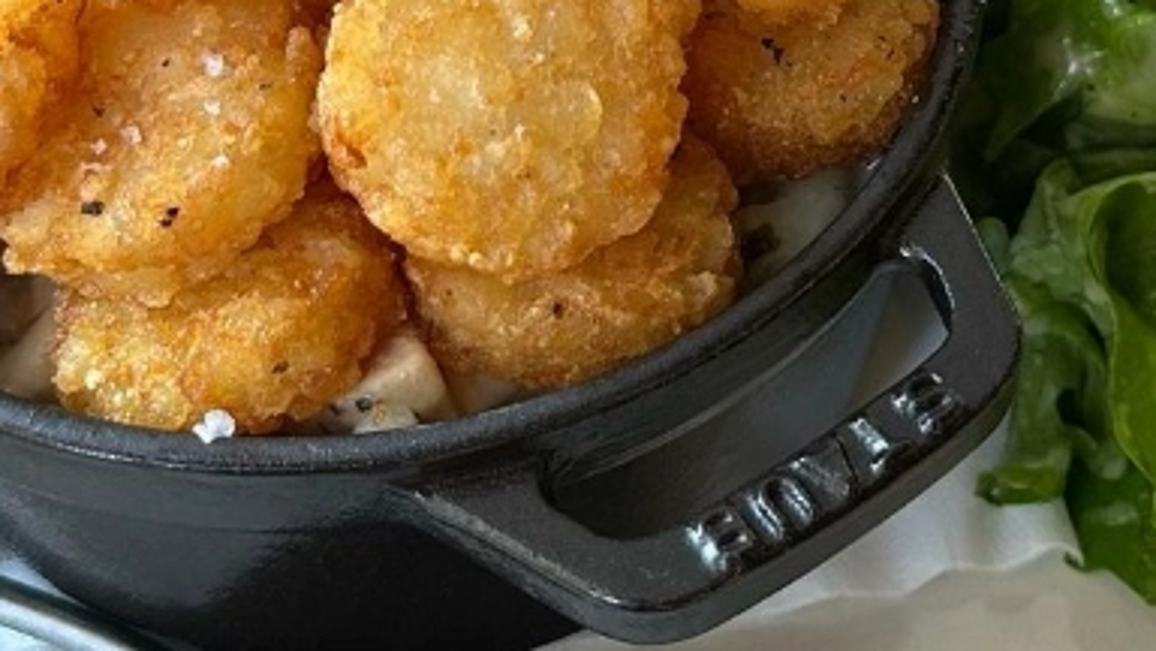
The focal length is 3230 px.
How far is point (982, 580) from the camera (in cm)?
33.5
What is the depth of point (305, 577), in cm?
29.8
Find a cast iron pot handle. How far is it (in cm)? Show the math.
Position in the image: (784, 489)
Opposite edges: (543, 598), (1013, 333)
Size in pixels = sqrt((1013 - 543)**2 + (598 - 333)**2) = 540 px
Actual size ~ 4.7 cm
Distance from the camera = focal length * actual size / size in pixels = 3230 * 4.7 / 540 = 28.1 cm
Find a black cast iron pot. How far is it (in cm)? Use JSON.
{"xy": [425, 498], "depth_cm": 28.3}
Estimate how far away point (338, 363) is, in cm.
29.2
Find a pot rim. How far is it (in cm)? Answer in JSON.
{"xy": [293, 453], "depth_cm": 28.1}
